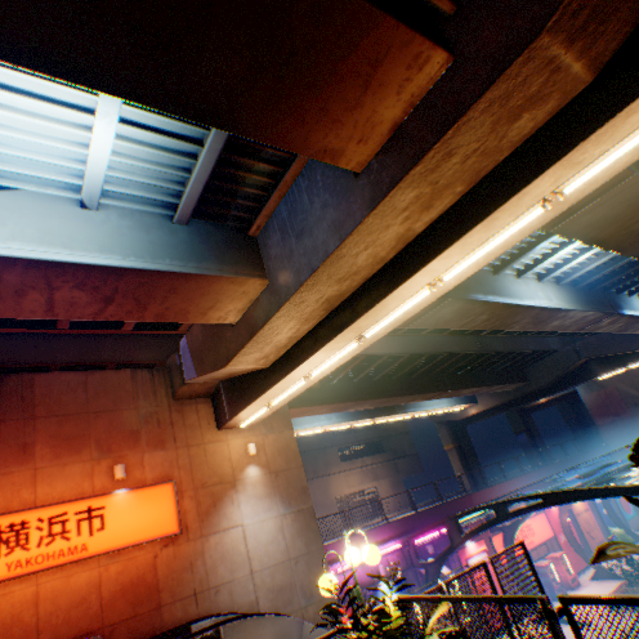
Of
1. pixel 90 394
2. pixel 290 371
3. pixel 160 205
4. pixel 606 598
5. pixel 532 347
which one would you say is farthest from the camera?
pixel 532 347

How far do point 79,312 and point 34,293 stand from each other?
3.46ft

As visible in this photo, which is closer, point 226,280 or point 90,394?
point 226,280

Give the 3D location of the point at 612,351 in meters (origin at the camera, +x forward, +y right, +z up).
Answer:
(31.86, 21.89, -2.44)

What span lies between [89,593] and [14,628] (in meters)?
1.70

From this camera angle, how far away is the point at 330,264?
799 centimetres

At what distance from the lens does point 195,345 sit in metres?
13.1

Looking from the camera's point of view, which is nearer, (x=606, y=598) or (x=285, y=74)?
(x=606, y=598)

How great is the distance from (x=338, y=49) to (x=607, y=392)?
4623 centimetres

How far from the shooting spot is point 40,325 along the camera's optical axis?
11258mm

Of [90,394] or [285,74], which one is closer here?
[285,74]

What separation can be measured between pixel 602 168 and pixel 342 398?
19055 millimetres

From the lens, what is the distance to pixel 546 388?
121 ft

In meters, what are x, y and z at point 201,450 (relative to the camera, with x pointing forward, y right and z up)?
(14.33, -4.22, -4.68)

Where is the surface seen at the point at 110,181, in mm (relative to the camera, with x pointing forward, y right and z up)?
(7796, -3997, 2624)

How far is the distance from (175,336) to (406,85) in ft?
42.2

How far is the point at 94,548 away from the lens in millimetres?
11088

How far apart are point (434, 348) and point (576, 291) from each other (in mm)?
7859

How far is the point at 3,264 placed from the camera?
666cm

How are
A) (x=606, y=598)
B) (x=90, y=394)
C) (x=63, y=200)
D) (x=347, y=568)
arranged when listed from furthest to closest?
(x=347, y=568)
(x=90, y=394)
(x=63, y=200)
(x=606, y=598)

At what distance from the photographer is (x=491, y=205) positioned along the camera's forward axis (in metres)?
6.80

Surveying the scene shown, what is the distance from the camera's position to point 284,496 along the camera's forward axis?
15.2 m

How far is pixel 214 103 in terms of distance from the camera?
17.5 feet
